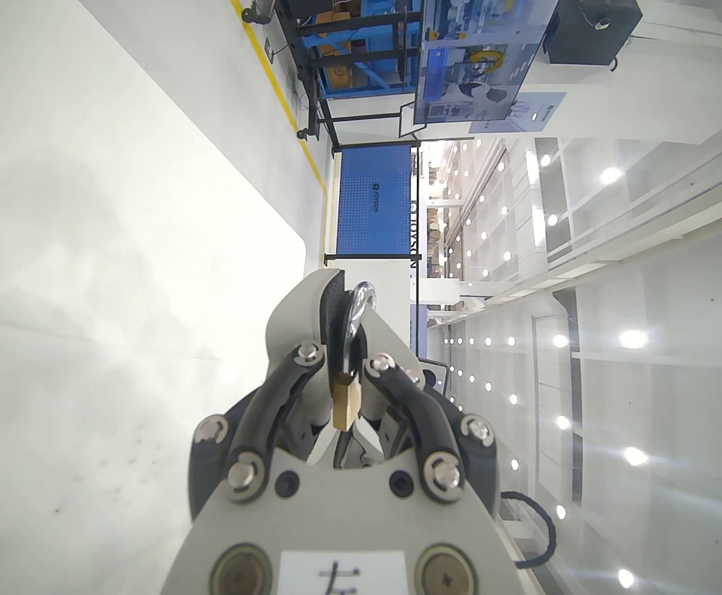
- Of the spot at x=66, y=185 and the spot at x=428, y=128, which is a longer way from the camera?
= spot at x=428, y=128
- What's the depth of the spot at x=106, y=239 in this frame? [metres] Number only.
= 0.21
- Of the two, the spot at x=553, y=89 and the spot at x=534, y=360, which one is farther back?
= spot at x=534, y=360
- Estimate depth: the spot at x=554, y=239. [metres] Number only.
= 5.25
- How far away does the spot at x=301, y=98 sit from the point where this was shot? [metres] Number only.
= 2.34
